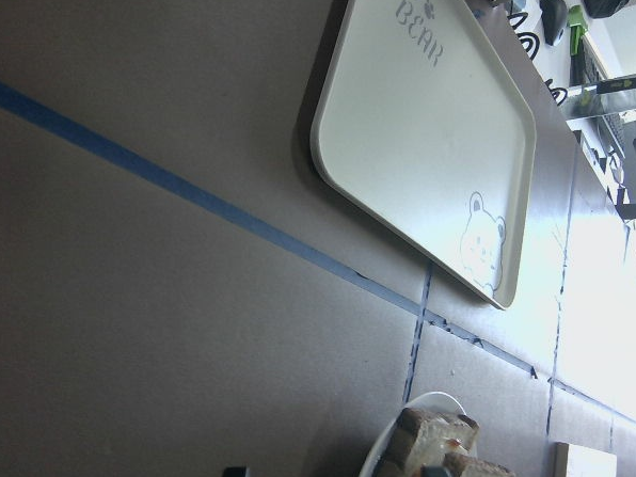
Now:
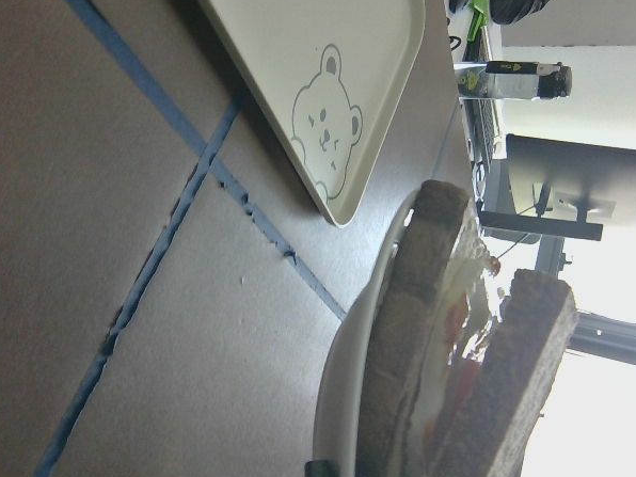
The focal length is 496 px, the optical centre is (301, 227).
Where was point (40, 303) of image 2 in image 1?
[370, 429]
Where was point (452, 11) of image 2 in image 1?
[551, 44]
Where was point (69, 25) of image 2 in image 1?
[357, 289]
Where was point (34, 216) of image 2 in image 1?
[361, 387]
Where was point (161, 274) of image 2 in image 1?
[414, 390]
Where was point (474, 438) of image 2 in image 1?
out of view
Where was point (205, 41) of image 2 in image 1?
[408, 249]
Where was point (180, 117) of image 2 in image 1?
[405, 299]
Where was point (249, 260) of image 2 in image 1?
[454, 359]
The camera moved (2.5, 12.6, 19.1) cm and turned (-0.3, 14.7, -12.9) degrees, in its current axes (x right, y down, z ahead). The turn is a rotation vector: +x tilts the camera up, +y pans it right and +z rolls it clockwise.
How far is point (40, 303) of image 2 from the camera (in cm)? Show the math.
Same point in image 1: (370, 429)
Lens distortion: small
Corrected for the turn = (370, 429) rotated by (0.3, -14.7, 12.9) degrees = (196, 424)
Parallax in x = 196 − 40 = 156 px
Pixels from centre = 196 − 301 = -105 px
Depth = (focal length × move right − pixels from centre × move ahead) ÷ parallax = (496 × 2.5 − (-105) × 19.1) ÷ 156 = (1240 − (-2005.5)) ÷ 156 = 3245.5 ÷ 156 = 20.8 cm
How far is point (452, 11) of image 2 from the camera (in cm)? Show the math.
Same point in image 1: (551, 44)
Lens distortion: small
Corrected for the turn = (551, 44) rotated by (0.3, -14.7, 12.9) degrees = (438, 100)
Parallax in y = 100 − 11 = 89 px
Pixels from centre = 100 − 227 = -127 px
Depth = (focal length × move down − pixels from centre × move ahead) ÷ parallax = (496 × 12.6 − (-127) × 19.1) ÷ 89 = (6249.6 − (-2425.7)) ÷ 89 = 8675.3 ÷ 89 = 97.5 cm
